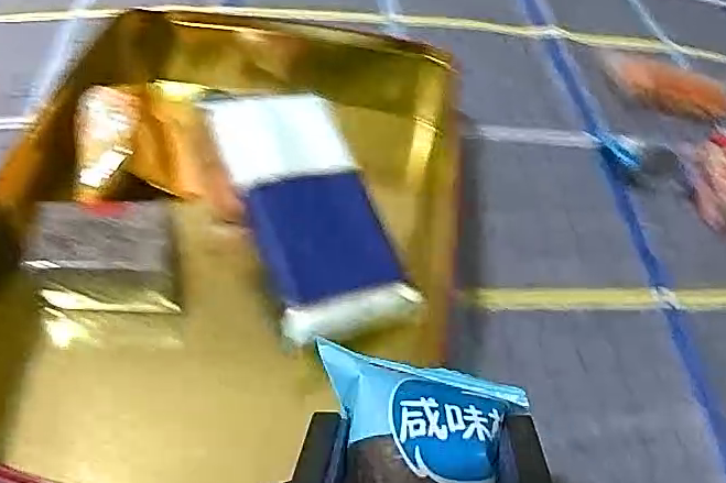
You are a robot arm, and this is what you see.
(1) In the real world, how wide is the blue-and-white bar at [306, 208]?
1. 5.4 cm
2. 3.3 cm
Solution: 1. 5.4 cm
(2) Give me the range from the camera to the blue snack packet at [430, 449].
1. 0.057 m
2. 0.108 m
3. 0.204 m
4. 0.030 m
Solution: 2. 0.108 m
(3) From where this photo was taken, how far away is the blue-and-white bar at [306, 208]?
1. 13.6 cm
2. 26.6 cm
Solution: 2. 26.6 cm
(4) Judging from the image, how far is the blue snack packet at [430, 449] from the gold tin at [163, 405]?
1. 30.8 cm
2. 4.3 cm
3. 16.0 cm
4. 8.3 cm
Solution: 3. 16.0 cm
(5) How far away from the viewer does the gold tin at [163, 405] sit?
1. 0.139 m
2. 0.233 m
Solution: 2. 0.233 m
